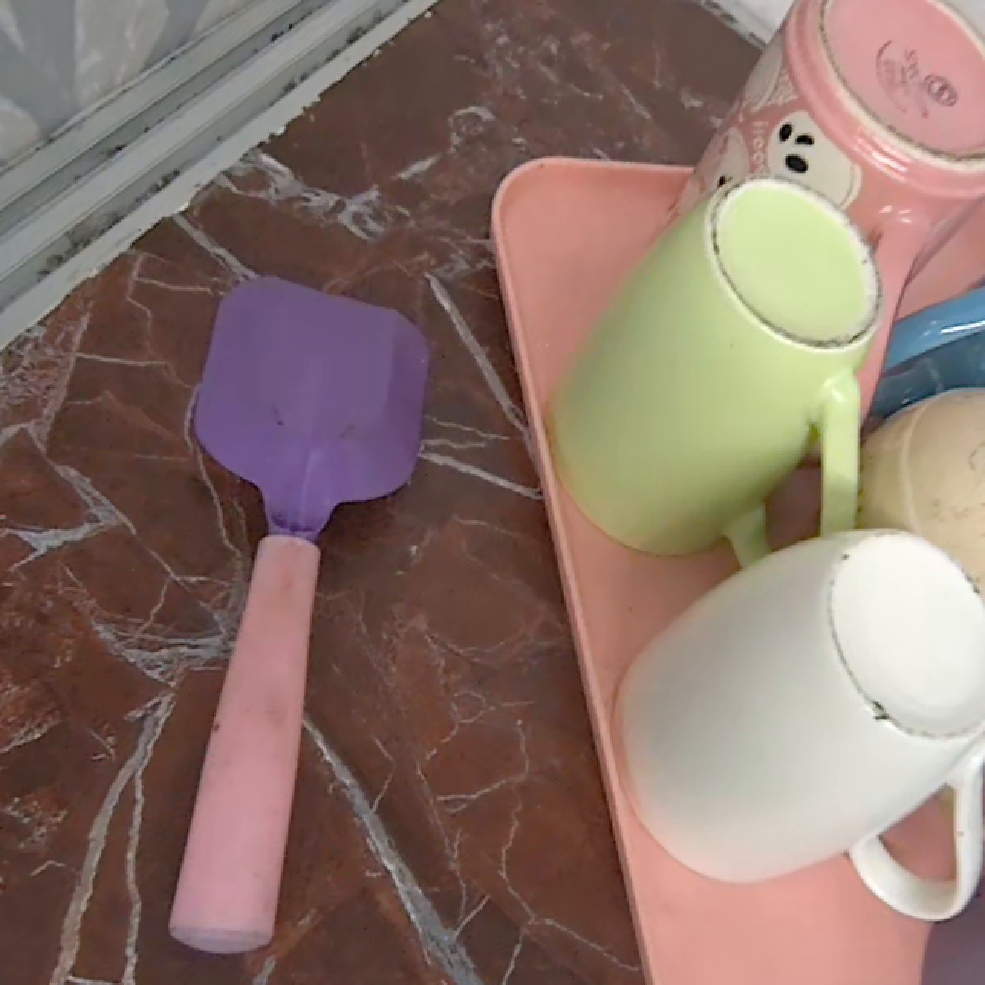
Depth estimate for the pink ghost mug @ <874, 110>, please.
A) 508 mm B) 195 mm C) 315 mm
C
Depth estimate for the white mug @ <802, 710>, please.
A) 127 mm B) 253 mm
B
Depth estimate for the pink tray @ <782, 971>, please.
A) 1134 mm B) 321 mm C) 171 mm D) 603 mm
B
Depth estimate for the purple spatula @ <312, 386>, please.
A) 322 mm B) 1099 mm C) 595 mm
A
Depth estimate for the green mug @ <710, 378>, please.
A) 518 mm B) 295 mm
B
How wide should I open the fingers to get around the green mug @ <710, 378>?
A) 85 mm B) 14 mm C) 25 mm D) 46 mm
A
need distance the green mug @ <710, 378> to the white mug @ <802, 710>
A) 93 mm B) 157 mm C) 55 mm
A
